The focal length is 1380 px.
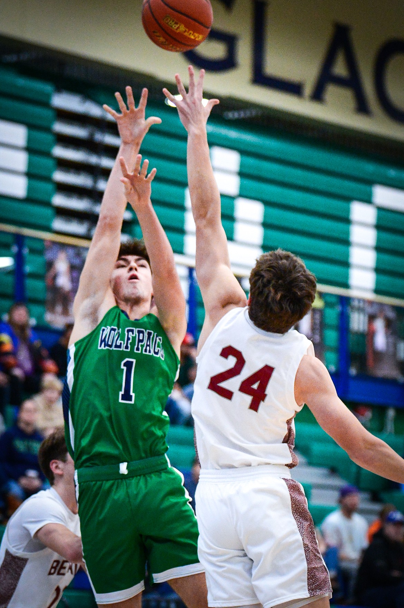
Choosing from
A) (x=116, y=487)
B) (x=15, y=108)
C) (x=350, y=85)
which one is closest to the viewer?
(x=116, y=487)

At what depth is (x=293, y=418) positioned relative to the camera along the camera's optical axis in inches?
241

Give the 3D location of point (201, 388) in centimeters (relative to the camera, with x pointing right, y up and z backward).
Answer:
(0, -38, -615)

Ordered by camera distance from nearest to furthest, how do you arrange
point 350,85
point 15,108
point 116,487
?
point 116,487
point 15,108
point 350,85

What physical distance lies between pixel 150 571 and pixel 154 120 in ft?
8.49

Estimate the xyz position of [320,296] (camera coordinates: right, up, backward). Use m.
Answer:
(1.89, 0.12, -21.86)

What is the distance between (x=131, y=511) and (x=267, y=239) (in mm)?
16969

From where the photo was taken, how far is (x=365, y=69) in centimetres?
2462

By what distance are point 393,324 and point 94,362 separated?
16.0 metres

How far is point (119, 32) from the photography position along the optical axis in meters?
20.6

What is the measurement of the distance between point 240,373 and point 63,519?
236cm

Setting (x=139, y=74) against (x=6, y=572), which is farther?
(x=139, y=74)

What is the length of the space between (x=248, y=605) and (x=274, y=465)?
0.63 m

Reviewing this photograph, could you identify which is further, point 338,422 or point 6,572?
point 6,572

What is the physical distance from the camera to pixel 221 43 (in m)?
22.4

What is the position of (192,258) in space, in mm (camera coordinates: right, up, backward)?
(-154, 744, -22379)

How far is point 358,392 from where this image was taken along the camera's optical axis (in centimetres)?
2253

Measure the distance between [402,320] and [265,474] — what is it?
1745cm

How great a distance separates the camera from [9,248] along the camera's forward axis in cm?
1719

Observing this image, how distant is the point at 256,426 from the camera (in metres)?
5.97

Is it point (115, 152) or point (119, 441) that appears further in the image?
point (115, 152)

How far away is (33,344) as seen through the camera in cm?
1614

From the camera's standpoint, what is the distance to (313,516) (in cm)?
1788
